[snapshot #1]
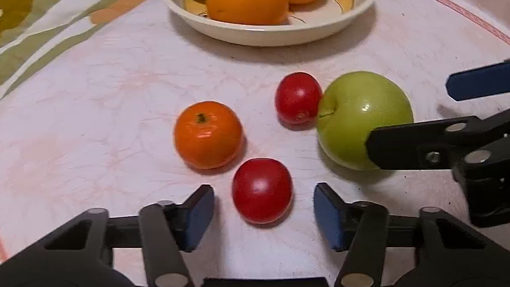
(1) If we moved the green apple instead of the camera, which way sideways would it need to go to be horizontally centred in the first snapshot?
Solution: left
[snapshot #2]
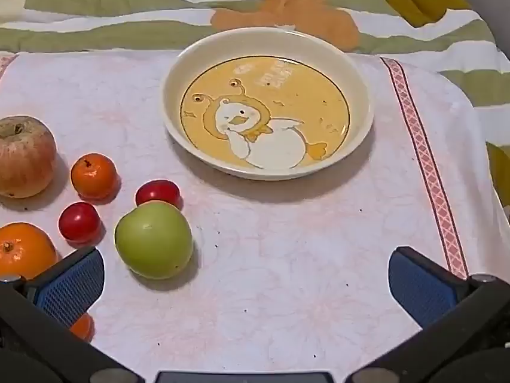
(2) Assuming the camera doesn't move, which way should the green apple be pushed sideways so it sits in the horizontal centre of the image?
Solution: right
